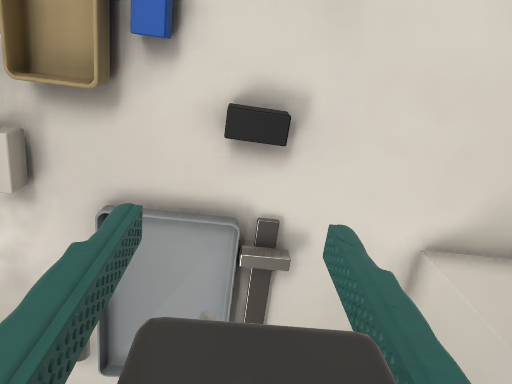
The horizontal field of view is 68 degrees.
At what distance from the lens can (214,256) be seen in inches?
16.87

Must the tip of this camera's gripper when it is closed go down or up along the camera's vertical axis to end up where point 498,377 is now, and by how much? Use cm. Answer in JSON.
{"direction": "down", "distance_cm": 12.9}

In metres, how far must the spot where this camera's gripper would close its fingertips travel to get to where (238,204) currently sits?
0.24

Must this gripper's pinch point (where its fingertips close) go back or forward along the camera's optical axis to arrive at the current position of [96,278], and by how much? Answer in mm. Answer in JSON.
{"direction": "back", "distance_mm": 59}

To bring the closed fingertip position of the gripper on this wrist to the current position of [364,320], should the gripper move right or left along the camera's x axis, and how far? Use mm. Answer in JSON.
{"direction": "right", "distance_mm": 43}

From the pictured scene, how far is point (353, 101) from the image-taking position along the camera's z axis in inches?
14.87

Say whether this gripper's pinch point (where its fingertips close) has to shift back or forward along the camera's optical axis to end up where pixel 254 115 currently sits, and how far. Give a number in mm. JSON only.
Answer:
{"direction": "forward", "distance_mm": 182}

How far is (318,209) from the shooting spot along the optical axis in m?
0.42

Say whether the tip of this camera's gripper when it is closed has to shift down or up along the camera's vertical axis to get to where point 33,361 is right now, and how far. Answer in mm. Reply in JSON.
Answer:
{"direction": "down", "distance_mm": 17}

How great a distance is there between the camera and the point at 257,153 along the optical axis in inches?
15.45

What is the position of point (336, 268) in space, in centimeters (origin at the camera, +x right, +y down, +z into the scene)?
(3.2, 3.0, 15.0)

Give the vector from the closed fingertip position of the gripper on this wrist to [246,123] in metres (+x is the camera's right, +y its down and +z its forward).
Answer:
(0.000, -0.081, 0.184)

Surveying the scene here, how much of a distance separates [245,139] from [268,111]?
34 mm

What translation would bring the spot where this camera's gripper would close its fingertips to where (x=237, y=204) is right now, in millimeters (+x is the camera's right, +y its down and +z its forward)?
(-11, -4, 244)

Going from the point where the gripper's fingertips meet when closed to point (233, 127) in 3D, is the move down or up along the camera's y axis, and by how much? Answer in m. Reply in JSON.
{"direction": "up", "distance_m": 0.078}

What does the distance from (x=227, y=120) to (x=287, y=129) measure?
0.06m

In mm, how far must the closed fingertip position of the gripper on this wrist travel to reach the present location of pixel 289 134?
236

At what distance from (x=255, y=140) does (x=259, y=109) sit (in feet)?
0.10

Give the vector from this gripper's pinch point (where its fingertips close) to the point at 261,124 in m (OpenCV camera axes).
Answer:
(0.014, -0.081, 0.185)

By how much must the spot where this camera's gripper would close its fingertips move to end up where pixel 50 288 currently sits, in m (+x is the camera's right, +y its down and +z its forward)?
(-0.045, 0.008, -0.068)
